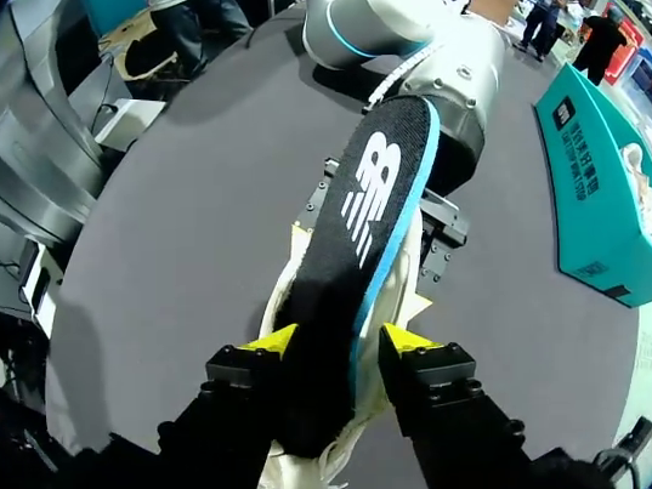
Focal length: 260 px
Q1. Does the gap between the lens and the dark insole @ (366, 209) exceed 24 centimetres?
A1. No

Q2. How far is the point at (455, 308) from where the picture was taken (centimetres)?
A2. Roughly 21.9 centimetres from the viewpoint.

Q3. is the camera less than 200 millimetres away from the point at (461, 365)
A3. Yes

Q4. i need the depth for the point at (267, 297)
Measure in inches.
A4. I'd say 8.8 inches.

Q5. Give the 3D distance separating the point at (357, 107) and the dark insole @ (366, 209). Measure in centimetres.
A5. Somewhere around 26.0 centimetres.

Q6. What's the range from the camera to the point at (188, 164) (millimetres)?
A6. I'd estimate 272 millimetres.

